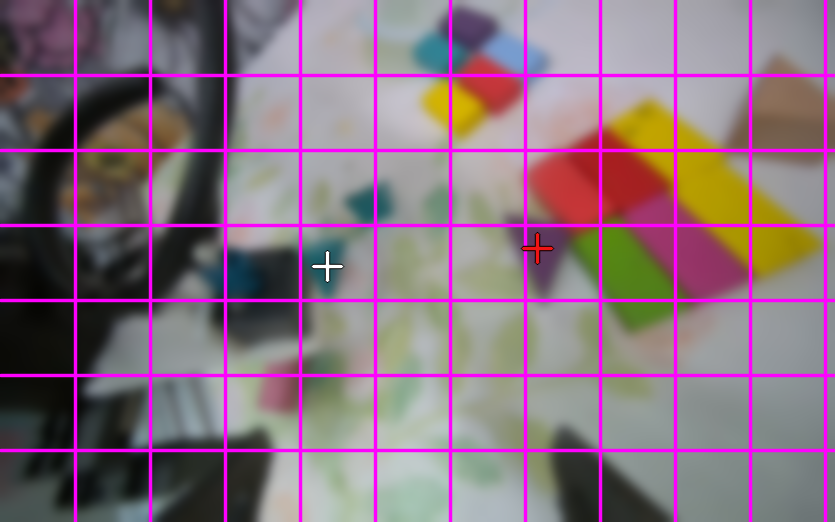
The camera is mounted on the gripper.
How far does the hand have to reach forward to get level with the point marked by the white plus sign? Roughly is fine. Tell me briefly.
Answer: About 17 cm along the axis.
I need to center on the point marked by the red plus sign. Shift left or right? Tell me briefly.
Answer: Right for the point marked by the red plus sign.
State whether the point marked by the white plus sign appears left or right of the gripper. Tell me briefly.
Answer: From what I can see, left.
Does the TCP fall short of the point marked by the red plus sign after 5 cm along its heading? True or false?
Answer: true
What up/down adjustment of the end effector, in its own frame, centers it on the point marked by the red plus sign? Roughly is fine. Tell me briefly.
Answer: Shift 2 cm up to line up.
